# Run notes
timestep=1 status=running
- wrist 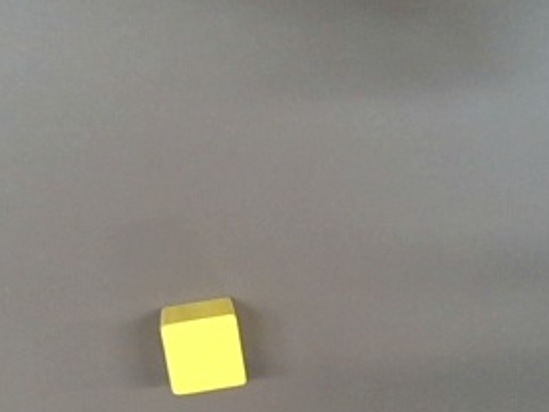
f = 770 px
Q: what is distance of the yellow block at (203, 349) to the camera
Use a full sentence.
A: The range from the camera to the yellow block at (203, 349) is 0.497 m.
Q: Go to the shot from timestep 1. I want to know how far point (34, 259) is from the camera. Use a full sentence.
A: As far as I can tell, point (34, 259) is 0.520 m from the camera.
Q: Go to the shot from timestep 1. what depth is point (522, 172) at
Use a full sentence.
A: The z-distance from the camera to point (522, 172) is 0.552 m.
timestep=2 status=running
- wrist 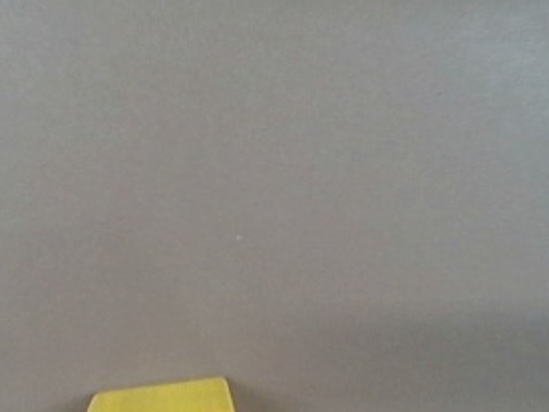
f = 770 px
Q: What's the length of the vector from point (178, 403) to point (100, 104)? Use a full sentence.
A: A string stretched from point (178, 403) to point (100, 104) would measure 0.106 m.
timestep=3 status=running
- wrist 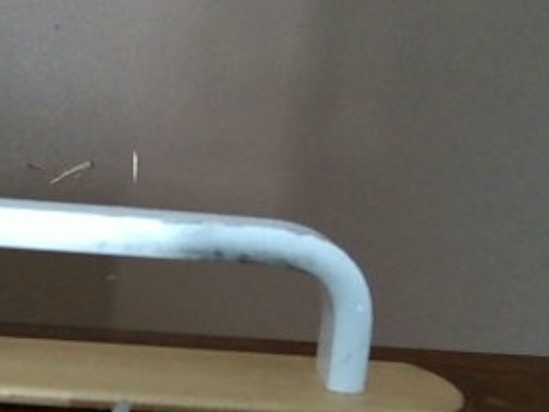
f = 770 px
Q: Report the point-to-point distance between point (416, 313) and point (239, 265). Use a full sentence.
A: From point (416, 313) to point (239, 265) it is 0.075 m.
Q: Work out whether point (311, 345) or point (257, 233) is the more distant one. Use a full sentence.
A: When point (311, 345) and point (257, 233) are compared by camera distance, the farther is point (311, 345).
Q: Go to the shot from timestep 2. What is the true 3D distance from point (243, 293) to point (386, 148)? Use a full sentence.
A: Point (386, 148) lies at a distance from point (243, 293) of about 0.071 m.
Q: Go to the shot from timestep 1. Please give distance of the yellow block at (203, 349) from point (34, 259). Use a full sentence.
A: The vector from the yellow block at (203, 349) to point (34, 259) has a length of 0.135 m.
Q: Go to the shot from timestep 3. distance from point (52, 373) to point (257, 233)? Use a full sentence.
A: The estimated distance from point (257, 233) to point (52, 373) is 0.046 m.
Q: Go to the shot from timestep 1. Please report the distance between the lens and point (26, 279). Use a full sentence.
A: The z-distance from the camera to point (26, 279) is 0.521 m.
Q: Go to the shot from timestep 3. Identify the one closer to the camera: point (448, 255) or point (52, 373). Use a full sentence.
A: Measured from the camera, the closer of point (448, 255) and point (52, 373) is point (52, 373).
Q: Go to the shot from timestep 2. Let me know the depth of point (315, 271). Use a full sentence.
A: Measured from the camera, point (315, 271) is 0.280 m away.
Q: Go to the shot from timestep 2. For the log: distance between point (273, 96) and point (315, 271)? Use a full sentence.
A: Measured in 3D, the distance from point (273, 96) to point (315, 271) is 0.063 m.
